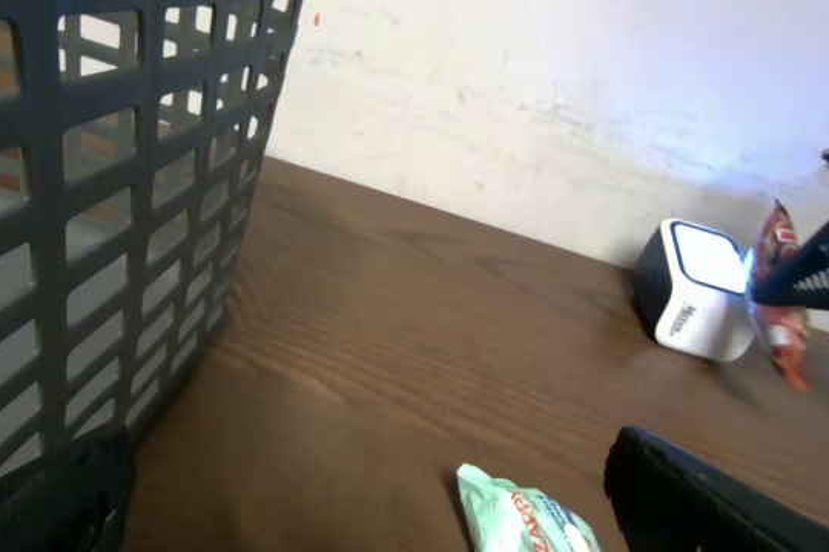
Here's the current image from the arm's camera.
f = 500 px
Fingertips: closer than 100 mm to the teal packet? Reply YES or NO.
NO.
Would you say the grey basket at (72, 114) is less than 60 mm from the gripper's fingertips? Reply YES or NO.
NO.
